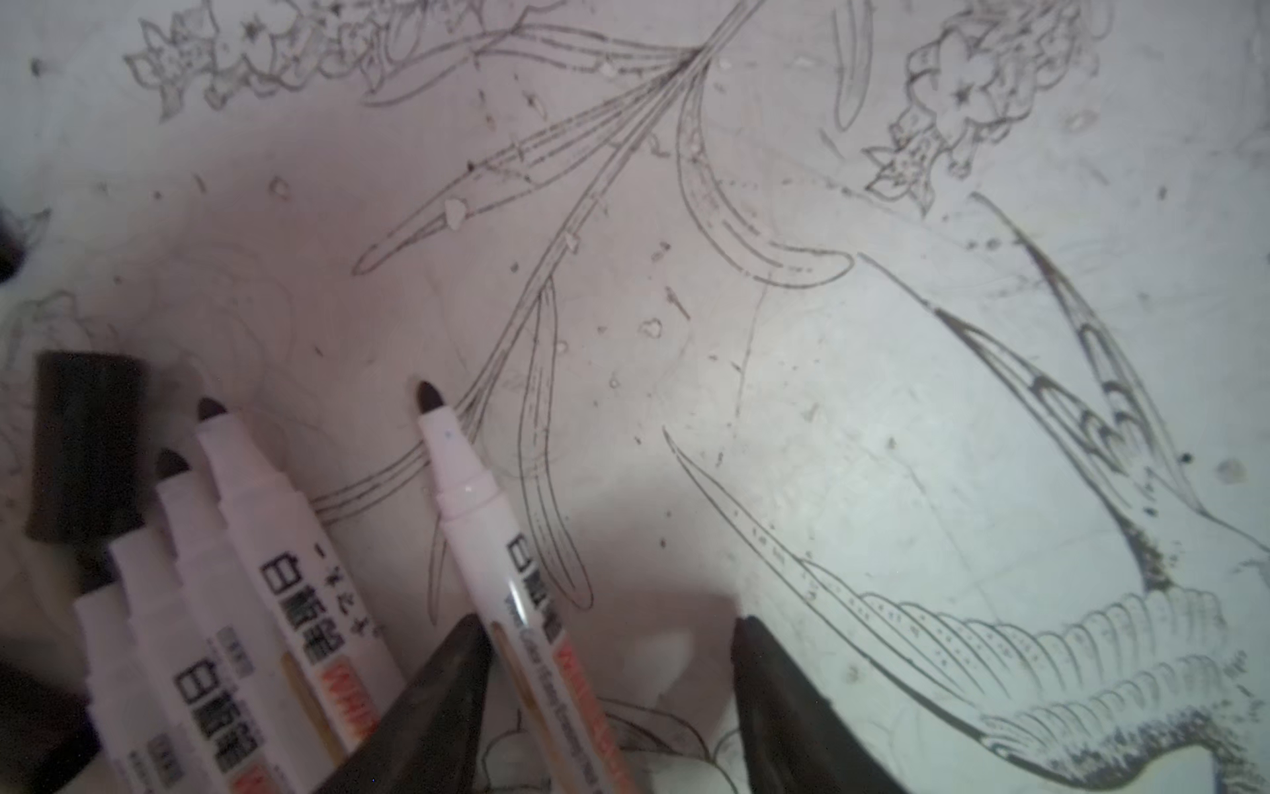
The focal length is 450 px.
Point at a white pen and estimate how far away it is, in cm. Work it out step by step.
Pixel: (491, 547)
Opposite edges: (477, 610), (544, 580)
Apparent size = sqrt((544 - 477)^2 + (610 - 580)^2) = 73 px
True size: about 1.4 cm
Depth = focal length * true size / apparent size = 450 * 1.4 / 73 = 8.6 cm
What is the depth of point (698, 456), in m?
0.10
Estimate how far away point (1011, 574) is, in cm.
9.5
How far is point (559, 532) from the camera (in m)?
0.10
